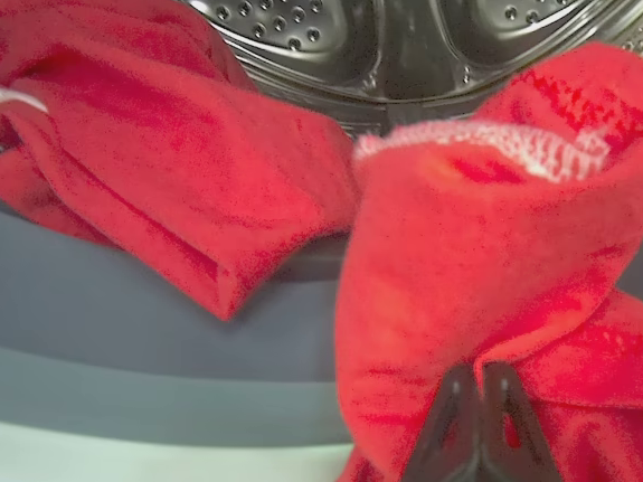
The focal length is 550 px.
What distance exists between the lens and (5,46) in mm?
211

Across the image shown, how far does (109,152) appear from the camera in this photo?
18.4 centimetres

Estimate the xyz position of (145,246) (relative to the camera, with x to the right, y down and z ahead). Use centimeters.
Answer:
(-4.8, 0.3, 17.5)

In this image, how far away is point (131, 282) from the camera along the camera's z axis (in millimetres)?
180

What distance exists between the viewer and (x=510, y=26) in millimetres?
409

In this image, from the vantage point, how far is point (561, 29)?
400 mm

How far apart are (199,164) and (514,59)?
12.63 inches

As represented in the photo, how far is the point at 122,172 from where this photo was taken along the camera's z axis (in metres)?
0.180

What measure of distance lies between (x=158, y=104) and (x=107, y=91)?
18 mm

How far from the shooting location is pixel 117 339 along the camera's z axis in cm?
16.4

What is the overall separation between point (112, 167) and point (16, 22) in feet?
0.218

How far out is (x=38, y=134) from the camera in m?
0.187

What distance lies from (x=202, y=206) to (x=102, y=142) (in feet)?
0.117

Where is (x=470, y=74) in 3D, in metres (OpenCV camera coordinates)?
(0.113, -0.128, 0.427)
